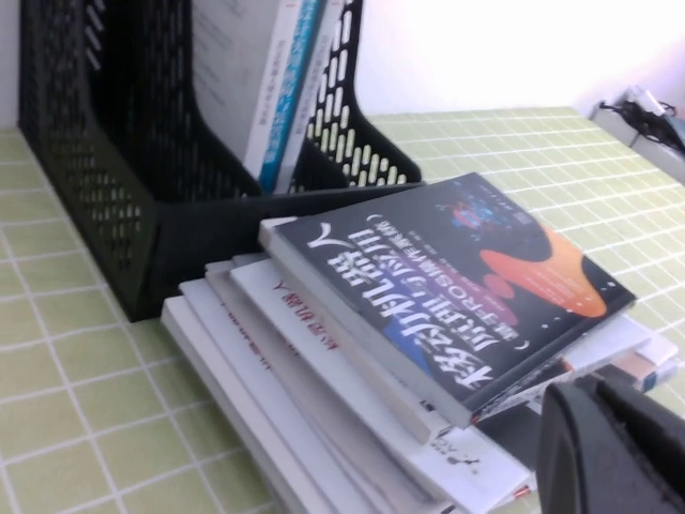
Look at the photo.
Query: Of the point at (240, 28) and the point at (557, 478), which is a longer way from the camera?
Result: The point at (240, 28) is farther.
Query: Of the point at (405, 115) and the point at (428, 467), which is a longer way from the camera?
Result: The point at (405, 115) is farther.
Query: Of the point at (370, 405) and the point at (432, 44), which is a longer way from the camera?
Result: The point at (432, 44) is farther.
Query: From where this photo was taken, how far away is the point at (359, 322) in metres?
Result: It's about 0.389m away.
